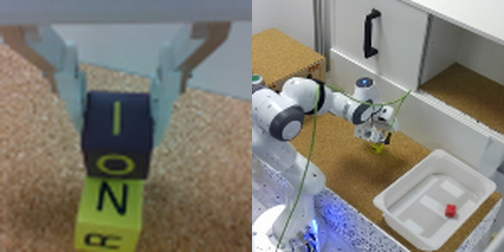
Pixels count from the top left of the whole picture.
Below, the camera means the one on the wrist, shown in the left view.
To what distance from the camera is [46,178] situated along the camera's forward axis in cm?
21.8

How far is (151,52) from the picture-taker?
1.048 feet

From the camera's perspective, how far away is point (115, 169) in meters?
0.19

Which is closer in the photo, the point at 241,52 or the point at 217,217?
the point at 217,217

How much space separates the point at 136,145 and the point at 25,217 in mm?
87

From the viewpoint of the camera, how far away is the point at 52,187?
21.4 cm

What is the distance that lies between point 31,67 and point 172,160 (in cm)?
16.5

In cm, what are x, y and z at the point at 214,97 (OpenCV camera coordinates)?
(8.4, -2.9, 31.1)

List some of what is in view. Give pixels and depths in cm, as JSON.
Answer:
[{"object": "small dark purple lettered cube", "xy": [121, 133], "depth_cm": 16.8}, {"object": "tiny bright yellow lettered cube", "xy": [109, 211], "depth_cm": 17.0}]

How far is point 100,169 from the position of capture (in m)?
0.19

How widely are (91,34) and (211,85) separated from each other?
13.3cm

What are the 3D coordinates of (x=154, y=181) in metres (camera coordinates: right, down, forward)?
(0.018, 0.040, 0.228)

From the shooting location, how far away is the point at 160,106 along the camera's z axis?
0.16 metres

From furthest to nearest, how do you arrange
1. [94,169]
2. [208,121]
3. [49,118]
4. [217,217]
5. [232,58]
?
[232,58] → [208,121] → [49,118] → [217,217] → [94,169]

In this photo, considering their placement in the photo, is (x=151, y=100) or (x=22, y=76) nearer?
(x=151, y=100)

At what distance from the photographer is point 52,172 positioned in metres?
0.22

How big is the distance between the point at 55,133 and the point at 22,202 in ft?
0.21

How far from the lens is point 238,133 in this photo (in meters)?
0.28
